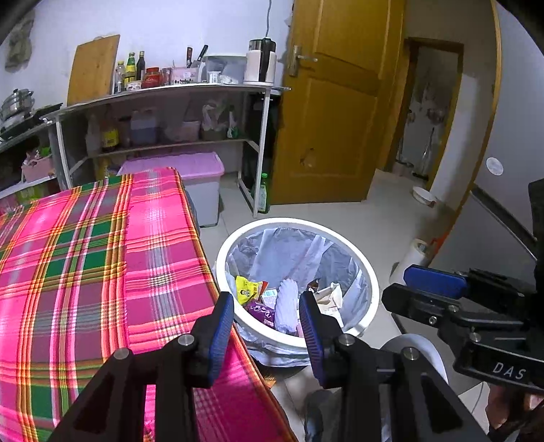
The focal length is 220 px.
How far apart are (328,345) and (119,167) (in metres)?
1.422

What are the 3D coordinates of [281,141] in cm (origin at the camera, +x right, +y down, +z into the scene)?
(5.4, -44.0, 117.7)

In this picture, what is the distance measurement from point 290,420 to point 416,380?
0.645 metres

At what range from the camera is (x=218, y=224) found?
3.860ft

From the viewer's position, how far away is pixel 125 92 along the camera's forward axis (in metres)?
0.646

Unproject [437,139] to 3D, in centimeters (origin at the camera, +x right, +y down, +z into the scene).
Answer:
(260.1, -135.2, 262.0)

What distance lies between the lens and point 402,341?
0.253 meters

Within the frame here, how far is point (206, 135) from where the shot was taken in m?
1.161

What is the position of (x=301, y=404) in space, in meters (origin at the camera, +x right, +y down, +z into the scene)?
(0.090, 0.535, 0.483)

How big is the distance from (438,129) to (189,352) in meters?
3.970

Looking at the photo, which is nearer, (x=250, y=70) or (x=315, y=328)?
(x=315, y=328)

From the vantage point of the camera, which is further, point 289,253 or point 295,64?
point 295,64

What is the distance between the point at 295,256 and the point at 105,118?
4.067 feet

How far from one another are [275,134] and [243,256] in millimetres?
999

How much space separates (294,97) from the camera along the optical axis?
1.051 metres

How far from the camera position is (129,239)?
0.266 meters

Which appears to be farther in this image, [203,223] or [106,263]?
[203,223]

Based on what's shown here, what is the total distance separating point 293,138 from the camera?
1.190 meters

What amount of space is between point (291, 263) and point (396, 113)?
8.775 ft

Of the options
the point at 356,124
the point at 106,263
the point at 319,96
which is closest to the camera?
the point at 106,263

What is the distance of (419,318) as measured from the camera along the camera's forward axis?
0.095 m

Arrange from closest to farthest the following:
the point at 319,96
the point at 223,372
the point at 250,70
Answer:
the point at 223,372, the point at 250,70, the point at 319,96

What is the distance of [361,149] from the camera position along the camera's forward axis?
1.384m
